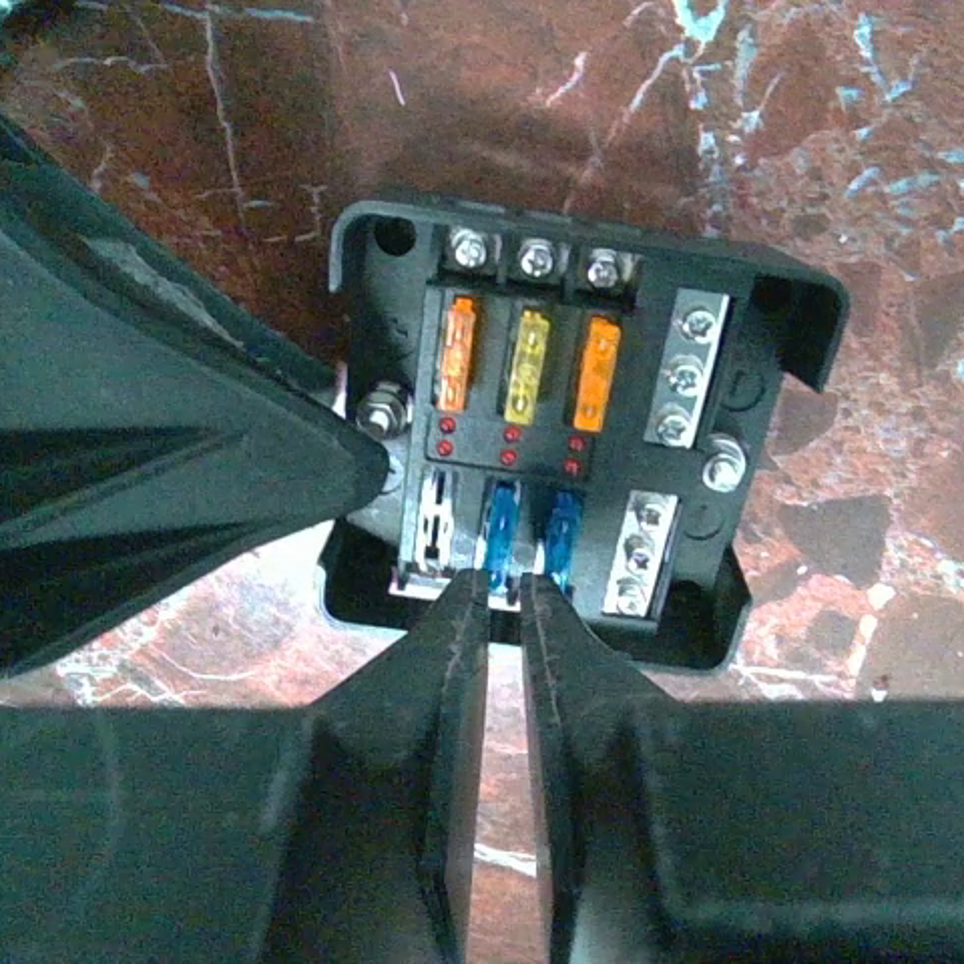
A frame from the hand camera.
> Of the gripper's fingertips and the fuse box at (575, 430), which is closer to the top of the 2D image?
the fuse box at (575, 430)
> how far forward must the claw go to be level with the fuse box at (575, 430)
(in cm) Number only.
2.3
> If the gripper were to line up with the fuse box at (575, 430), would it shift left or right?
right
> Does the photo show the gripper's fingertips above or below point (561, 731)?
above
